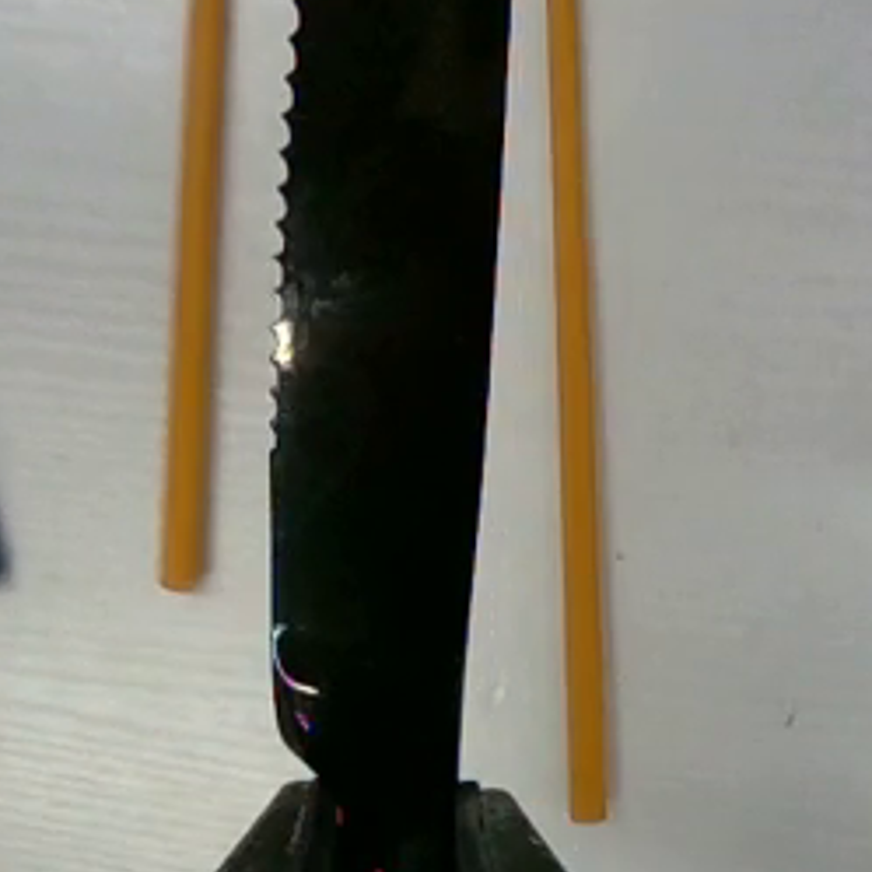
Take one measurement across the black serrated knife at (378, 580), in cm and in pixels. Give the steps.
Physical size ≈ 1.8 cm
Edges: (273, 575), (469, 585)
Size in the image = √((469 - 273)² + (585 - 575)²) = 196 px
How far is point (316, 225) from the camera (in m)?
0.11
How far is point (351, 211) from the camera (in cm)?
10.9
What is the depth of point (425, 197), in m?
0.11
